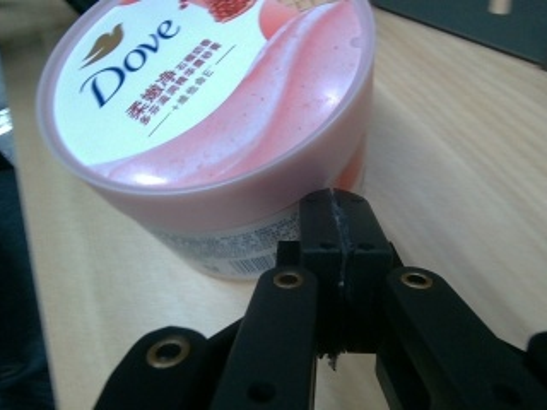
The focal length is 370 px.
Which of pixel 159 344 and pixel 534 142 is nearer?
pixel 159 344

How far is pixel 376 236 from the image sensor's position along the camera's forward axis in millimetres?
83

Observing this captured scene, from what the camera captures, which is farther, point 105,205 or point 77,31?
point 105,205

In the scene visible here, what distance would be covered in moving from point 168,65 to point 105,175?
38 mm

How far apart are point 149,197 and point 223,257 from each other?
2.9 centimetres

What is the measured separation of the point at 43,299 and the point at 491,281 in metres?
0.175

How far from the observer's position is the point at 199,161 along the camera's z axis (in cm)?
9.2

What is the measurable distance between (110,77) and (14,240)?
168 mm

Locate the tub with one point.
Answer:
[214, 120]

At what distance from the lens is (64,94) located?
0.112 metres

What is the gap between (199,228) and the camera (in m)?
0.104

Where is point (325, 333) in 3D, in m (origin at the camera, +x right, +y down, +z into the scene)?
(0.012, 0.029, 0.083)

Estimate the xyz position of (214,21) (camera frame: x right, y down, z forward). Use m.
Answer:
(-0.018, -0.056, 0.114)

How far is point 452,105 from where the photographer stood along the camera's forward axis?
161 mm

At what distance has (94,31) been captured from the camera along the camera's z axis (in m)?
0.123

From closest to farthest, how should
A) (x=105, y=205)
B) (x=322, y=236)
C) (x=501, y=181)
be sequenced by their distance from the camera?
(x=322, y=236), (x=501, y=181), (x=105, y=205)

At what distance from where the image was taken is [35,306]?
0.202 meters

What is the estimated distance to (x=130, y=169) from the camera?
0.308ft
